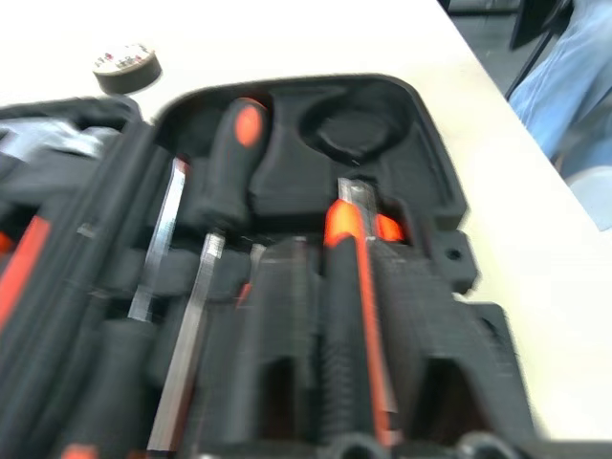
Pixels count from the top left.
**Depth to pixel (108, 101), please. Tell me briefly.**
That's 22.0 centimetres.

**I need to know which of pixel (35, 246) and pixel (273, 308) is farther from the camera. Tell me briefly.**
Looks like pixel (35, 246).

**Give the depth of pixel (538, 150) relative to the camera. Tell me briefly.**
It's 19.4 centimetres away.

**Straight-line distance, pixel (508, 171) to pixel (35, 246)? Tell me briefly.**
approx 21.5 centimetres

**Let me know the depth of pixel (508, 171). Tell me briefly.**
The camera is 18.6 centimetres from pixel (508, 171).

